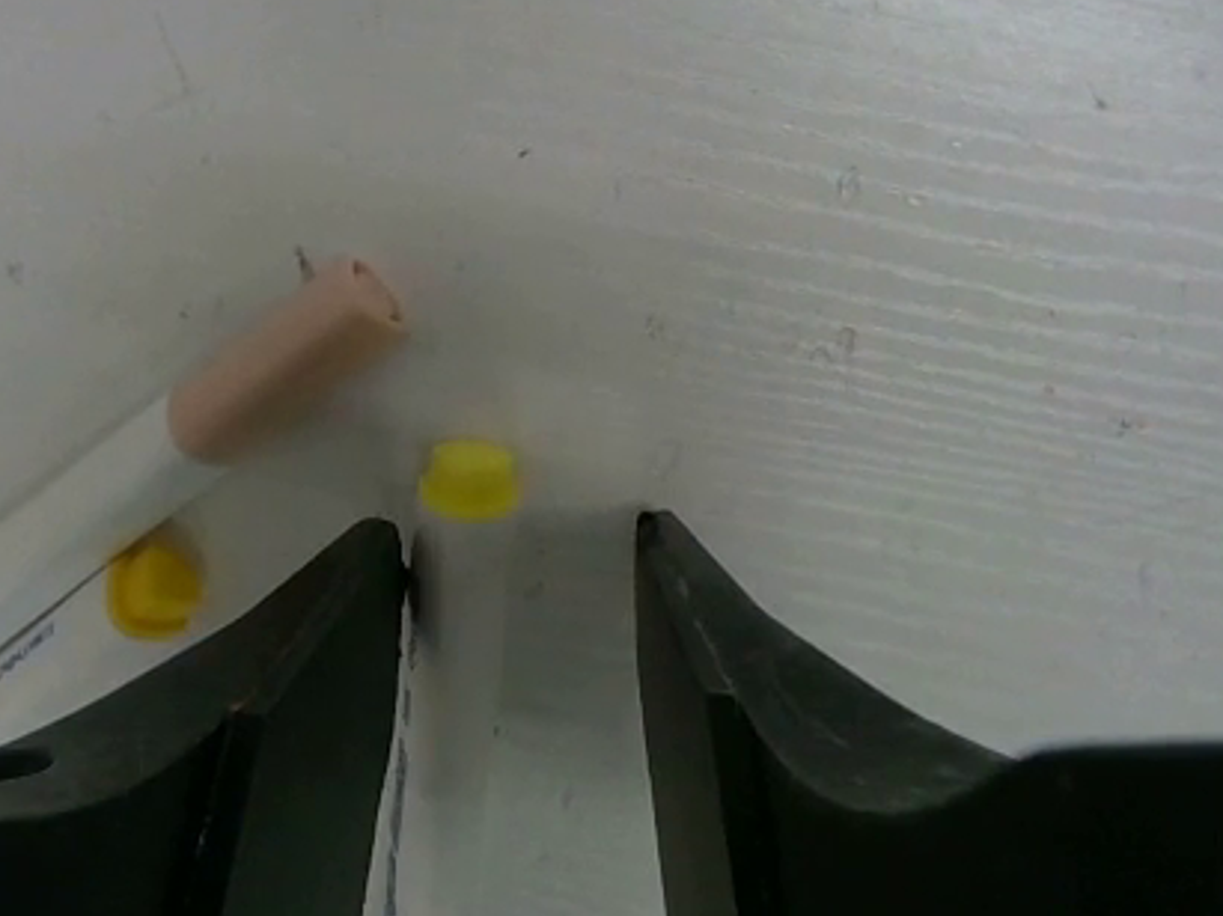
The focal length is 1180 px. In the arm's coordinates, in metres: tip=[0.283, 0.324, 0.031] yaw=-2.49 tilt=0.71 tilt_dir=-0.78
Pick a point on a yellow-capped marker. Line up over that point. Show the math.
Yellow-capped marker: at (153, 587)
Spot straight below the gripper: (520, 537)
Gap right in the picture ≈ -0.048 m
Gap up in the picture ≈ -0.007 m
Picture right, in the arm's axes = (cos(yaw), sin(yaw)) = (cos(-2.49), sin(-2.49)) = (-0.795, -0.606)
Picture up, in the arm's axes = (-sin(yaw), cos(yaw)) = (0.606, -0.795)
Move = gap right × picture right + gap up × picture up = -0.048 × (-0.795, -0.606) + (-0.007) × (0.606, -0.795) = (0.034, 0.035) m
New position = tip + move = (0.283, 0.324) + (0.034, 0.035) = (0.317, 0.359) m
Distance to move = √(0.034² + 0.035²) = 0.049 m
Lined up already (within 0.02 m)? 0.049 ≥ 0.02, so no
